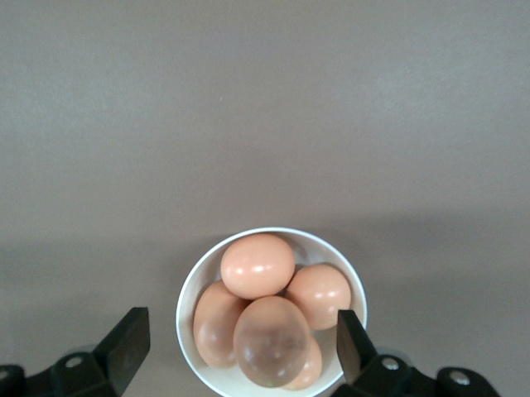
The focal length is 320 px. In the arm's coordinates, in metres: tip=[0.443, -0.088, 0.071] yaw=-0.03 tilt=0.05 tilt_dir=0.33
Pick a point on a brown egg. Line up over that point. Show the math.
Brown egg: pixel (219, 309)
Going straight down, the gripper lands at: (246, 301)
Offset right in the image ≈ -0.016 m
Offset up in the image ≈ -0.008 m
Image right, in the arm's axes = (cos(yaw), sin(yaw)) = (cos(-0.03), sin(-0.03)) = (1.000, -0.030)
Image up, in the arm's axes = (-sin(yaw), cos(yaw)) = (0.030, 1.000)
Move = offset right × image right + offset up × image up = -0.016 × (1.000, -0.030) + (-0.008) × (0.030, 1.000) = (-0.016, -0.008) m
Goal = tip + move = (0.443, -0.088) + (-0.016, -0.008) = (0.427, -0.096) m
Length of the move = √((-0.016)² + (-0.008)²) = 0.018 m
Lined up before the move (within 0.02 m)? 0.018 < 0.02, so yes
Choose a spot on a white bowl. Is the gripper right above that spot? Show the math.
White bowl: pixel (228, 382)
Going straight down, the gripper lands at: (246, 301)
Offset right in the image ≈ -0.012 m
Offset up in the image ≈ -0.058 m
Image right, in the arm's axes = (cos(yaw), sin(yaw)) = (cos(-0.03), sin(-0.03)) = (1.000, -0.030)
Image up, in the arm's axes = (-sin(yaw), cos(yaw)) = (0.030, 1.000)
Move = offset right × image right + offset up × image up = -0.012 × (1.000, -0.030) + (-0.058) × (0.030, 1.000) = (-0.014, -0.058) m
Goal = tip + move = (0.443, -0.088) + (-0.014, -0.058) = (0.429, -0.146) m
Length of the move = √((-0.014)² + (-0.058)²) = 0.060 m
Lined up (within 0.02 m)? 0.060 ≥ 0.02, so no
